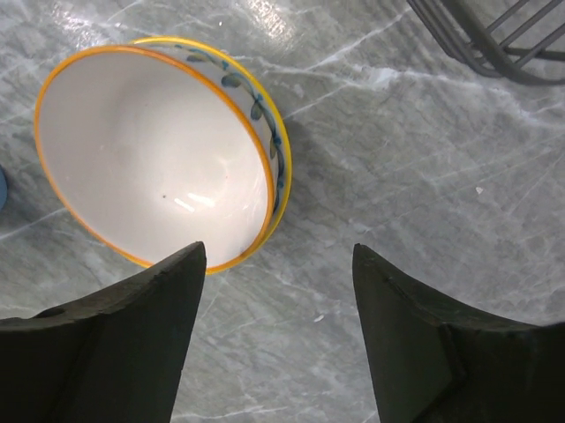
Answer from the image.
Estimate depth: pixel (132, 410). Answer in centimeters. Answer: 8.5
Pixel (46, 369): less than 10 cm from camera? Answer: Yes.
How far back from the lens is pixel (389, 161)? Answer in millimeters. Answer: 239
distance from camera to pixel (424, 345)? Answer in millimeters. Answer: 68
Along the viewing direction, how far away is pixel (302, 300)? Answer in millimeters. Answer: 278
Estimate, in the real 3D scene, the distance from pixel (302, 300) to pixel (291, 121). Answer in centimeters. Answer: 14.0
